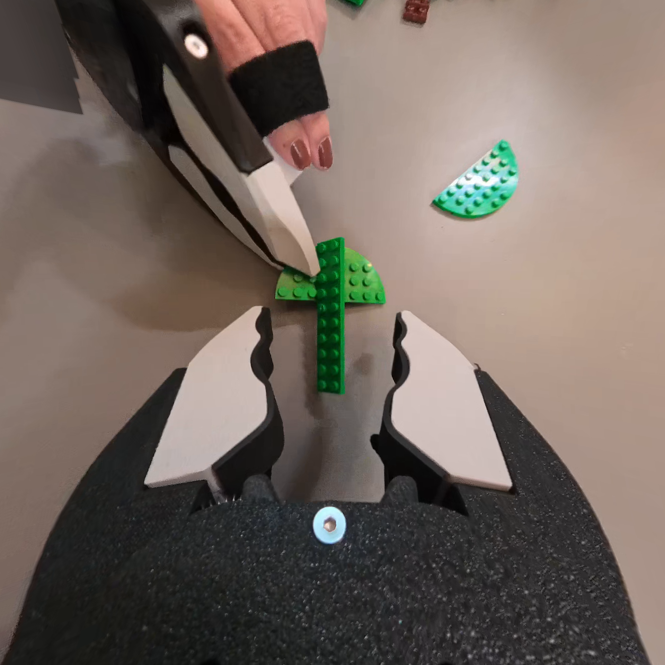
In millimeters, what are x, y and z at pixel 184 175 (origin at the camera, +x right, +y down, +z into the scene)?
(-80, -85, 150)

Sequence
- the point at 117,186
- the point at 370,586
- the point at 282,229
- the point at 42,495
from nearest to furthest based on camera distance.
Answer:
the point at 370,586 → the point at 282,229 → the point at 42,495 → the point at 117,186

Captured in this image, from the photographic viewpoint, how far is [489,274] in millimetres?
172

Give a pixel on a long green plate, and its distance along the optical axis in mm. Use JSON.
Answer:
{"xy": [331, 342], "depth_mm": 145}

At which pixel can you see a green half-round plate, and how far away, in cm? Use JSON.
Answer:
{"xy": [363, 284], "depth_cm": 16.0}

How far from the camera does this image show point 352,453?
0.16m

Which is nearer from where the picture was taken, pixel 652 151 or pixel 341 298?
pixel 341 298

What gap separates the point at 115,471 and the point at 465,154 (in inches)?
9.17

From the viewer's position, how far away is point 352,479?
0.506 feet

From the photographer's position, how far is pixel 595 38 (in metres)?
0.20

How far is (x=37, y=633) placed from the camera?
0.134 feet

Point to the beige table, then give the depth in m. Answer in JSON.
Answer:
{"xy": [539, 360], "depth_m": 0.166}

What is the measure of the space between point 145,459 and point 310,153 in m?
0.13

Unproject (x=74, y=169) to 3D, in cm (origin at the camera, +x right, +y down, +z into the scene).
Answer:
(-15.8, -10.0, 17.2)

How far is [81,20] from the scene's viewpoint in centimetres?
10.3

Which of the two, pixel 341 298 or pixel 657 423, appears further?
pixel 657 423

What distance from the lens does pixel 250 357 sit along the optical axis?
0.09 m

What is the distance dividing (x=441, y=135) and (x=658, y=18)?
7.43 inches

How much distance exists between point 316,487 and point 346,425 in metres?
0.04

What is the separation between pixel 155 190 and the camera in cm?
17.2
